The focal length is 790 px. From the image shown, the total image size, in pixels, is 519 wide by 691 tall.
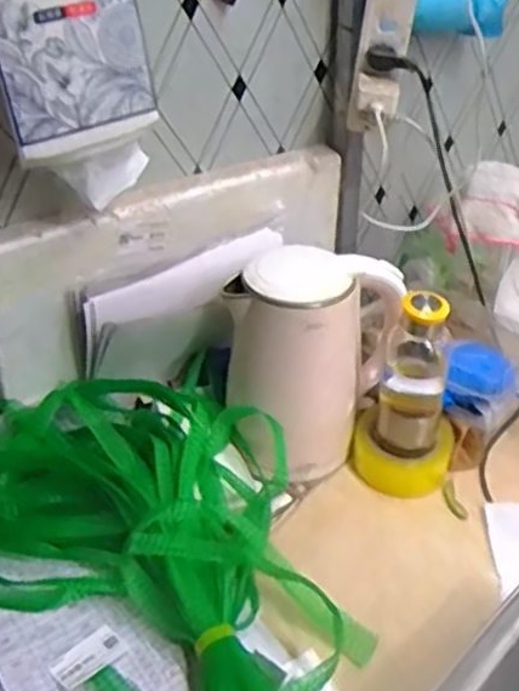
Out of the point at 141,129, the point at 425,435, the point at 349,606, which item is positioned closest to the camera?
the point at 141,129

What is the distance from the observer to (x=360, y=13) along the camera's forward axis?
33.00 inches

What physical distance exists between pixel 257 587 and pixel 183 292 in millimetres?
312

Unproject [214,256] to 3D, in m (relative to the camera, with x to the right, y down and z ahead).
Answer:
(-0.051, -0.104, 0.900)

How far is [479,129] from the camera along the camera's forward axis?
3.744 feet

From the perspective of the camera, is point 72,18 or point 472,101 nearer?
point 72,18

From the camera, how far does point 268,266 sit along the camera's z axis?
82.2cm

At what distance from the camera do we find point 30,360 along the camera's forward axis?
884 millimetres

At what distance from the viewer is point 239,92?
0.874m

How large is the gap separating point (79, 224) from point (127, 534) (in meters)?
0.309

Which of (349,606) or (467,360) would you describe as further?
(467,360)

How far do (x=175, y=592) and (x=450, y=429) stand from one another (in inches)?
14.03

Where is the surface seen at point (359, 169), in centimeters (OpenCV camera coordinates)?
(12.9, -22.8, 98.8)

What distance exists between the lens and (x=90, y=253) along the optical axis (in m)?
0.836

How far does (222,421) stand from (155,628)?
0.200m

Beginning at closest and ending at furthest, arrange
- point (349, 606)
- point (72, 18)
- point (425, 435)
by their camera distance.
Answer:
point (72, 18) < point (349, 606) < point (425, 435)

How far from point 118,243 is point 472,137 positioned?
59.6 cm

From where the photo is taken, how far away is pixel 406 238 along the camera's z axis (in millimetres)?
1195

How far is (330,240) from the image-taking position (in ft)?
3.312

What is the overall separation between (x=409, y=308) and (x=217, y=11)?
14.58 inches

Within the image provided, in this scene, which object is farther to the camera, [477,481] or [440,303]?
[477,481]

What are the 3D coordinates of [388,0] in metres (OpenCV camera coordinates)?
(0.140, -0.376, 0.806)

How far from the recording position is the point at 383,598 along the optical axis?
2.664ft
